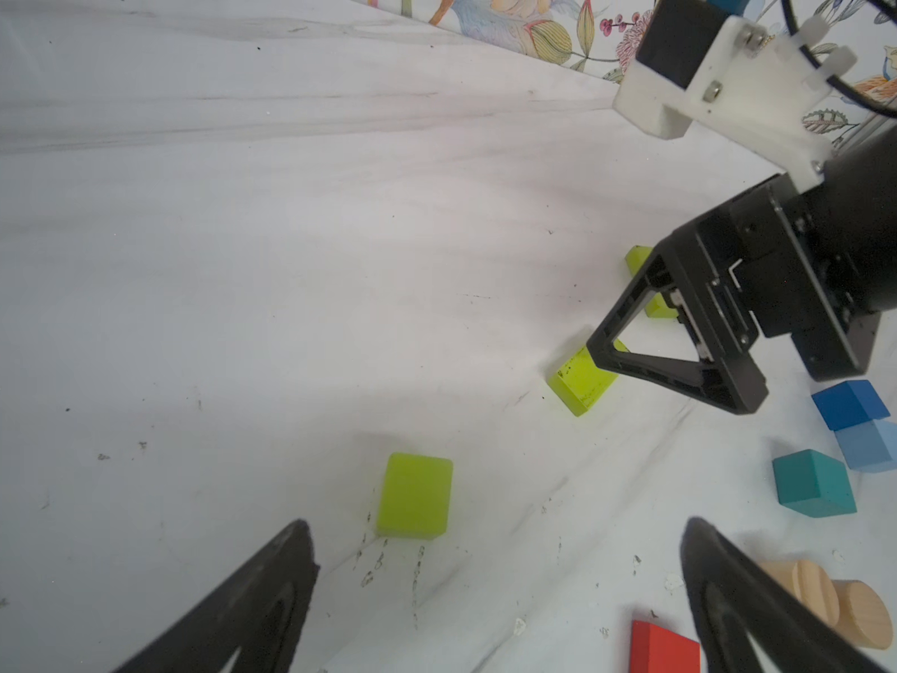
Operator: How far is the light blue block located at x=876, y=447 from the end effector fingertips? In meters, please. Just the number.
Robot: 0.347
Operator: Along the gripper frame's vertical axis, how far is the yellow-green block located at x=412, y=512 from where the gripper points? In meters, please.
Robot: 0.053 down
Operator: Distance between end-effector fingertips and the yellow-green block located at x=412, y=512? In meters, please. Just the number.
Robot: 0.083
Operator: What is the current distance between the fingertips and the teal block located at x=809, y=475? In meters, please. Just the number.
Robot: 0.263
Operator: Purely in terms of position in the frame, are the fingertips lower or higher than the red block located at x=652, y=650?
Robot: higher
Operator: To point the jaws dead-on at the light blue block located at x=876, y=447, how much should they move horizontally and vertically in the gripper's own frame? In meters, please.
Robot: 0.289 to the right / 0.117 down
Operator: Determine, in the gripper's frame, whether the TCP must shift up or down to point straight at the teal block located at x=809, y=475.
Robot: down
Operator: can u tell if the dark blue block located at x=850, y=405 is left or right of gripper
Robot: right
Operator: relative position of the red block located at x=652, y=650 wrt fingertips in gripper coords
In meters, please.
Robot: 0.074 to the right / 0.123 down / 0.034 forward
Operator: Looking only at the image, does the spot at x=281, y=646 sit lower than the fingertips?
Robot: yes
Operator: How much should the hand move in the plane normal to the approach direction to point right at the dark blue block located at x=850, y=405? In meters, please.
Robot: 0.285 to the right / 0.101 down
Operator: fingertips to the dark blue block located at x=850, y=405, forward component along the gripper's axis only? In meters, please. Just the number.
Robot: 0.180
